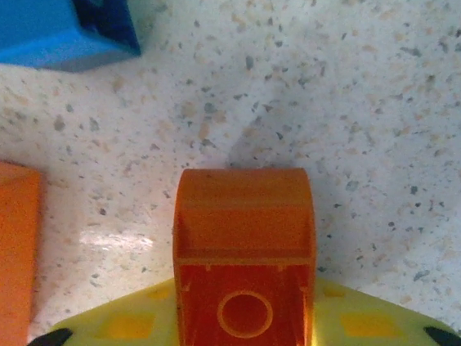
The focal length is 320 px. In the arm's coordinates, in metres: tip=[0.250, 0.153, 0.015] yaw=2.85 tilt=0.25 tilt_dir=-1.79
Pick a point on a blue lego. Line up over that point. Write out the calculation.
Blue lego: at (47, 17)
Spot straight below the gripper: (245, 294)
Offset right in the image ≈ -0.032 m
Offset up in the image ≈ 0.069 m
Image right, in the arm's axes = (cos(yaw), sin(yaw)) = (cos(2.85), sin(2.85)) = (-0.958, 0.287)
Image up, in the arm's axes = (-sin(yaw), cos(yaw)) = (-0.287, -0.958)
Move = offset right × image right + offset up × image up = -0.032 × (-0.958, 0.287) + 0.069 × (-0.287, -0.958) = (0.011, -0.075) m
New position = tip + move = (0.250, 0.153) + (0.011, -0.075) = (0.261, 0.078) m
Distance to move = √(0.011² + (-0.075)²) = 0.076 m
Lined up already (within 0.02 m)? 0.076 ≥ 0.02, so no
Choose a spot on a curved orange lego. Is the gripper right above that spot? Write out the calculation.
Curved orange lego: at (243, 254)
Spot straight below the gripper: (245, 294)
Offset right in the image ≈ 0.000 m
Offset up in the image ≈ 0.021 m
Image right, in the arm's axes = (cos(yaw), sin(yaw)) = (cos(2.85), sin(2.85)) = (-0.958, 0.287)
Image up, in the arm's axes = (-sin(yaw), cos(yaw)) = (-0.287, -0.958)
Move = offset right × image right + offset up × image up = 0.000 × (-0.958, 0.287) + 0.021 × (-0.287, -0.958) = (-0.006, -0.020) m
New position = tip + move = (0.250, 0.153) + (-0.006, -0.020) = (0.244, 0.133) m
Distance to move = √((-0.006)² + (-0.020)²) = 0.021 m
Lined up (within 0.02 m)? 0.021 ≥ 0.02, so no
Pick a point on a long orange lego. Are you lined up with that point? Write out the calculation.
Long orange lego: at (2, 254)
Spot straight below the gripper: (245, 294)
Offset right in the image ≈ -0.061 m
Offset up in the image ≈ 0.017 m
Image right, in the arm's axes = (cos(yaw), sin(yaw)) = (cos(2.85), sin(2.85)) = (-0.958, 0.287)
Image up, in the arm's axes = (-sin(yaw), cos(yaw)) = (-0.287, -0.958)
Move = offset right × image right + offset up × image up = -0.061 × (-0.958, 0.287) + 0.017 × (-0.287, -0.958) = (0.054, -0.034) m
New position = tip + move = (0.250, 0.153) + (0.054, -0.034) = (0.304, 0.119) m
Distance to move = √(0.054² + (-0.034)²) = 0.064 m
Lined up (within 0.02 m)? 0.064 ≥ 0.02, so no
